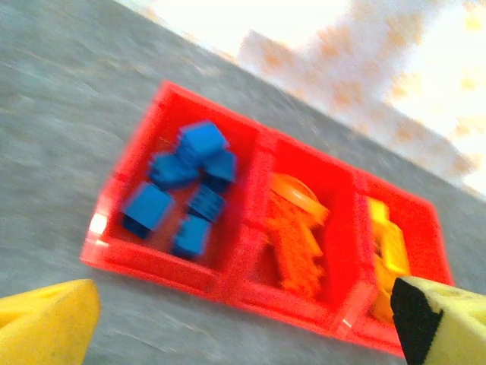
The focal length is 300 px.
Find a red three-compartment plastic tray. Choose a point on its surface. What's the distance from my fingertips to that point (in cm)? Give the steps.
Where the fingertips would meet: pixel (243, 293), depth ≈ 9.4 cm
Red three-compartment plastic tray: pixel (235, 274), depth ≈ 25.3 cm
Ahead = object depth − fingertip depth = 25.3 − 9.4 = 15.9 cm
Right of the fingertips ≈ -0.4 cm
Down from the fingertips ≈ 4.2 cm
Straight-line distance = √(ahead² + right² + down²) = √(15.9² + (-0.4)² + 4.2²) = 16.5 cm
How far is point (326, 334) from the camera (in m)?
0.286
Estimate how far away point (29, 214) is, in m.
0.264
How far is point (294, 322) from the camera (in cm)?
27.7
